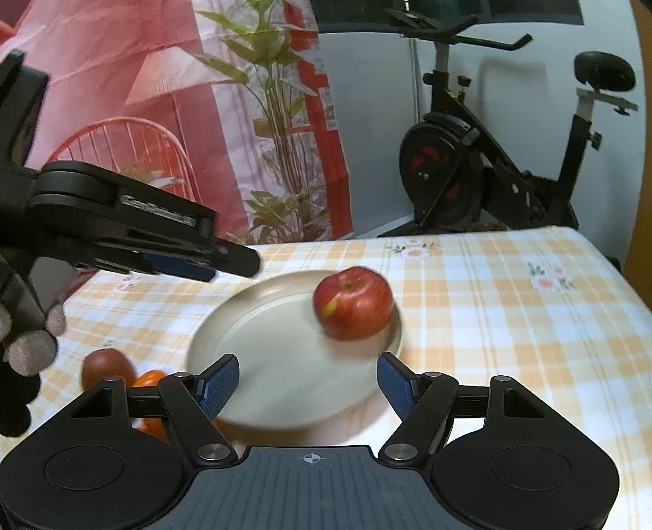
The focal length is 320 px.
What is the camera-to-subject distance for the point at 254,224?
89.7 centimetres

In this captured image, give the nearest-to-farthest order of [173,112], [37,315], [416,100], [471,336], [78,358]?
[37,315] < [471,336] < [78,358] < [173,112] < [416,100]

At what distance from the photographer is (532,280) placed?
0.303 meters

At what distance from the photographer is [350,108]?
129.0cm

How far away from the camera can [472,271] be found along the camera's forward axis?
341mm

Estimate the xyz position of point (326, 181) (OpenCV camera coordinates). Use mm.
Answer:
(4, -269, 1005)

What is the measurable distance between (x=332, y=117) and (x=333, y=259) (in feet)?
2.305

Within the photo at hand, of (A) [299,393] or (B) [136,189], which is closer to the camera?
(B) [136,189]

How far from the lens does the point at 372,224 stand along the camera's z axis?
5.159 ft

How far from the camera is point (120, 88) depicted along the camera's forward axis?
1.748 feet

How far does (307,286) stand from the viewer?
1.130 feet

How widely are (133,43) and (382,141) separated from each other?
3.856ft

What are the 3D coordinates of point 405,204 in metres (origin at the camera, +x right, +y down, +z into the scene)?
(0.418, -0.319, 1.625)

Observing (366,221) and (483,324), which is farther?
(366,221)

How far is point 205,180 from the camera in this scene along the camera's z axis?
76.0 centimetres

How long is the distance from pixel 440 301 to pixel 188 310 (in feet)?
0.981

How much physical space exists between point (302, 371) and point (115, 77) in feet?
2.436

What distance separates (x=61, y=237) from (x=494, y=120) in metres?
1.487

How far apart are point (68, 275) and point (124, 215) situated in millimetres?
50

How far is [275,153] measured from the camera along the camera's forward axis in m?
0.869

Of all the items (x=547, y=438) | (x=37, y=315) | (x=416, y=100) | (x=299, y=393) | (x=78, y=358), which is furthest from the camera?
(x=416, y=100)

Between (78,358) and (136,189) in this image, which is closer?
(136,189)

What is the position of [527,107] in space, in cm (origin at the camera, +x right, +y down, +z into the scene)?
(81.6, -64.2, 97.2)
